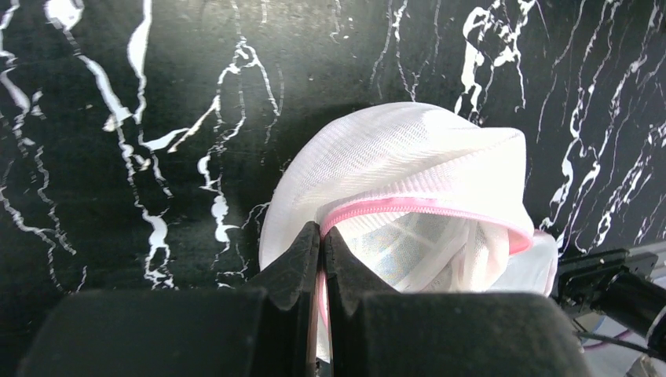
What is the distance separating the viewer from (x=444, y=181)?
0.119 meters

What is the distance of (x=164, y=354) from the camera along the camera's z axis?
30mm

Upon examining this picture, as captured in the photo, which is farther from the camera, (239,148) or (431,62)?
(431,62)

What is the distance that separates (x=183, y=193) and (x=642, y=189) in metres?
0.483

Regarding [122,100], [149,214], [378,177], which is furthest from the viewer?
[149,214]

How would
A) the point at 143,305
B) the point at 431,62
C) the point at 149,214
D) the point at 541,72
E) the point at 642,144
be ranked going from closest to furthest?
the point at 143,305 → the point at 149,214 → the point at 431,62 → the point at 541,72 → the point at 642,144

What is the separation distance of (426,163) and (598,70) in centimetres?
26.2

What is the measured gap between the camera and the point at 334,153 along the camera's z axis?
0.454 feet

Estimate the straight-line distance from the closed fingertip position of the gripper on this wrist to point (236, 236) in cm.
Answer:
7.1

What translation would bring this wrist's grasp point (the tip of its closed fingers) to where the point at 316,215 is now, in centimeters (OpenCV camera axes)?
(-0.2, -0.8, -1.5)

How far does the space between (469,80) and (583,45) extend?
11.6 centimetres

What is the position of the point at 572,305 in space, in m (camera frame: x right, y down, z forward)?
(0.298, 0.138, 0.406)

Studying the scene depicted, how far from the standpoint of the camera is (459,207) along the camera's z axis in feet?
0.378

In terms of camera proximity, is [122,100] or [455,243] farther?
[455,243]

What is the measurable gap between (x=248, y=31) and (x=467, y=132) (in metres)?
0.112

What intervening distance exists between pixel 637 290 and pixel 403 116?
0.439 m

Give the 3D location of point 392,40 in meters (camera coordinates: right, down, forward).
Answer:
(0.038, -0.087, 0.195)

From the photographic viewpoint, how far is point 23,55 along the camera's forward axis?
5.24 inches

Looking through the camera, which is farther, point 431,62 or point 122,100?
point 431,62

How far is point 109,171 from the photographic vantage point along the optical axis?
0.524 ft

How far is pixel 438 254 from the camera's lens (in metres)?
0.180

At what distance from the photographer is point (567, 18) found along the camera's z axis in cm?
24.4

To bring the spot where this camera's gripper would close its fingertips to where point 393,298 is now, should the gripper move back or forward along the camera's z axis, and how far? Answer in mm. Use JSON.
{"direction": "back", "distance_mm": 116}

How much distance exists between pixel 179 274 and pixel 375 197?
13.2 cm

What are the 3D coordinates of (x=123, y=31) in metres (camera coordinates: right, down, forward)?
(-0.087, -0.069, 0.143)

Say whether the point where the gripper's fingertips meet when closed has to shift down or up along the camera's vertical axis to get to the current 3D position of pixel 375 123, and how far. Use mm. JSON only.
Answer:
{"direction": "up", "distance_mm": 46}

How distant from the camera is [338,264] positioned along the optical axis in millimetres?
97
